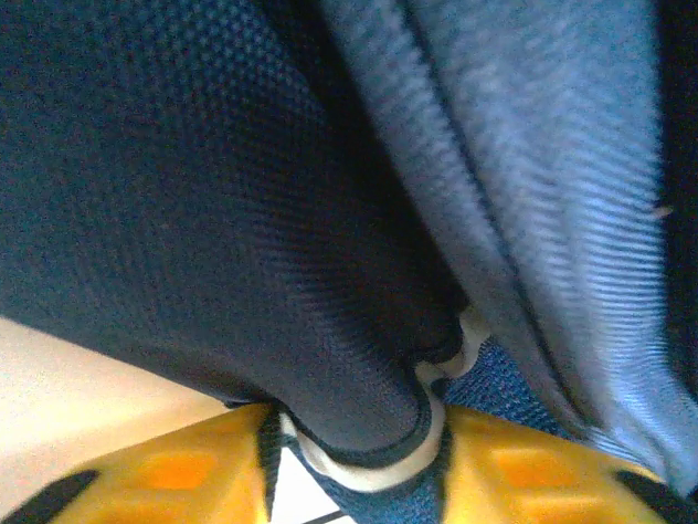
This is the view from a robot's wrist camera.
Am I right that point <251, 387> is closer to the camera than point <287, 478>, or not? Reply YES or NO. YES
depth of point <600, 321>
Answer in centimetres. 6.7 cm
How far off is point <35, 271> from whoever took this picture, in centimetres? 5.3 cm
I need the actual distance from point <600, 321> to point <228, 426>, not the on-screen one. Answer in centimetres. 6.5 cm
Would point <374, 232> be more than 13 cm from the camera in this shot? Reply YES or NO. NO
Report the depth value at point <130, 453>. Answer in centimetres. 6.8 cm
